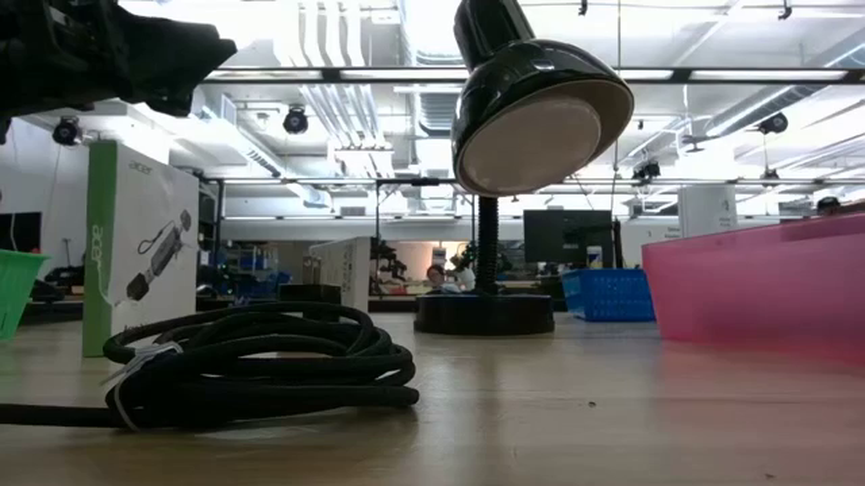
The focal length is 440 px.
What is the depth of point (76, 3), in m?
0.342
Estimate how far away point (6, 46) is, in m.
0.340
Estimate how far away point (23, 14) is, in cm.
27.4
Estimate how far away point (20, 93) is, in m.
0.349
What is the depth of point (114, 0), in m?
0.379
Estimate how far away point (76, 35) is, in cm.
30.8
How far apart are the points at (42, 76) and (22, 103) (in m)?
0.036
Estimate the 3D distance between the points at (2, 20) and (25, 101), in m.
0.071
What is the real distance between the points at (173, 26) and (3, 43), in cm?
13.4
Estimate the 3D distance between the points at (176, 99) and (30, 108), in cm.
10.8
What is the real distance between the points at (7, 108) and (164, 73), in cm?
12.1
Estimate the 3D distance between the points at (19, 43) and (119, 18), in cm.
7.3
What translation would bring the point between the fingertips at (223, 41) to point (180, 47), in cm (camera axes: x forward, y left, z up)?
-2.4, 2.2, -1.6
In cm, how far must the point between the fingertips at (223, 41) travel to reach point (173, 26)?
3.7
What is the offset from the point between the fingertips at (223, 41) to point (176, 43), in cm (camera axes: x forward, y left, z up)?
-2.5, 2.5, -1.4
